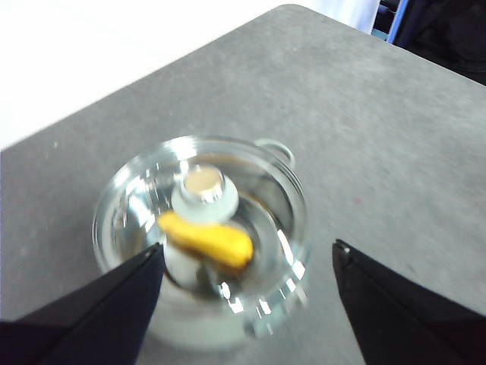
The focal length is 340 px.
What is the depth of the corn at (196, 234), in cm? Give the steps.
Actual size ≈ 12.8 cm
Edge pixels: (159, 219), (251, 256)
Size in the image = √((251 − 159)² + (256 − 219)²) = 99 px
Distance = focal length × actual size / size in the image = 340 × 12.8 / 99 = 44.0 cm
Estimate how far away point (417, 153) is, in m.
0.634
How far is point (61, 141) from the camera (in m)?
0.644
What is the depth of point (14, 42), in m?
0.544
